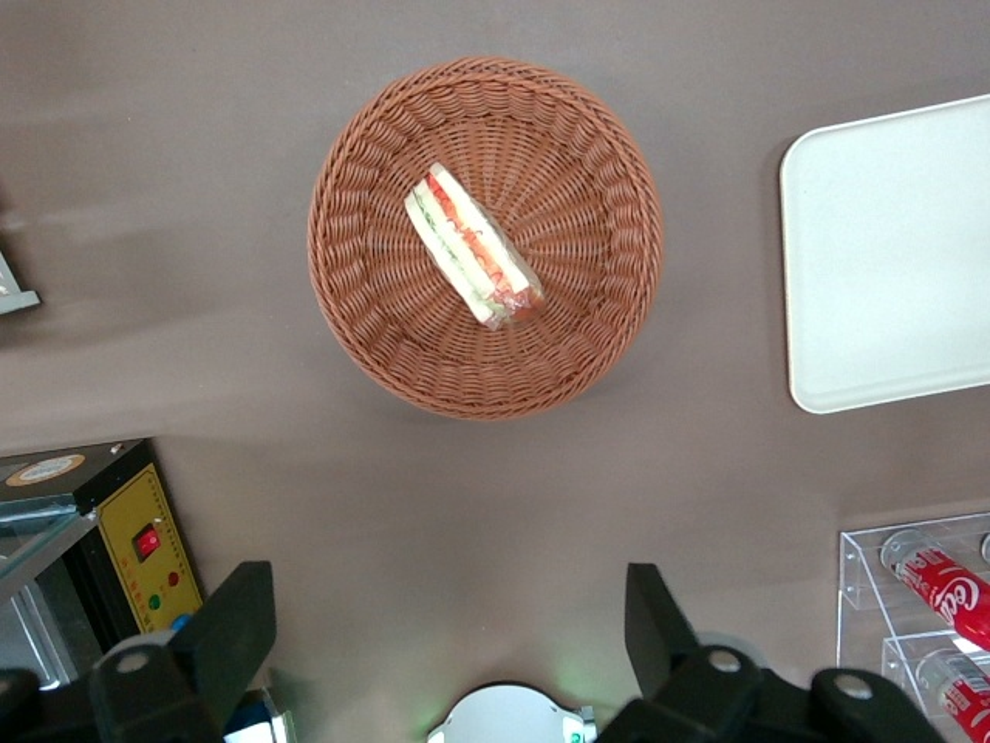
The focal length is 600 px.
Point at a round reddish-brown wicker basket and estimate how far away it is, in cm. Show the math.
Location: (372, 325)
Edges: (359, 112), (611, 365)
Apparent span = √((611 - 359)² + (365 - 112)²) = 357 px
Physical span ≈ 29.0 cm
Distance = focal length · physical span / apparent span = 600 · 29.0 / 357 = 48.7 cm
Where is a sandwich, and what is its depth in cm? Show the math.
Location: (472, 248)
Edges: (439, 270), (497, 227)
Apparent span = √((497 - 439)² + (270 - 227)²) = 72 px
Physical span ≈ 5.5 cm
Distance = focal length · physical span / apparent span = 600 · 5.5 / 72 = 45.8 cm
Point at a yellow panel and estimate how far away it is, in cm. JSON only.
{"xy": [147, 550], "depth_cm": 56.7}
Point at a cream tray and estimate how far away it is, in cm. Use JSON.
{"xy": [890, 256], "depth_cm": 55.0}
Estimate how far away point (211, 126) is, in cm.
51.4
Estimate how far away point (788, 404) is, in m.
0.596
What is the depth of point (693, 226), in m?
0.542
